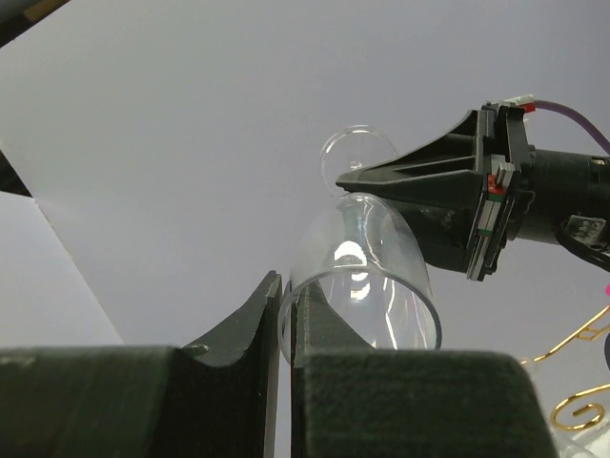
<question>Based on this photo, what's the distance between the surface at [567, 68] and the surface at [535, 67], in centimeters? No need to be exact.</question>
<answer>Around 6 centimeters, point to point.</answer>
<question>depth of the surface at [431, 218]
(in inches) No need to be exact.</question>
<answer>It's roughly 9 inches from the lens.</answer>
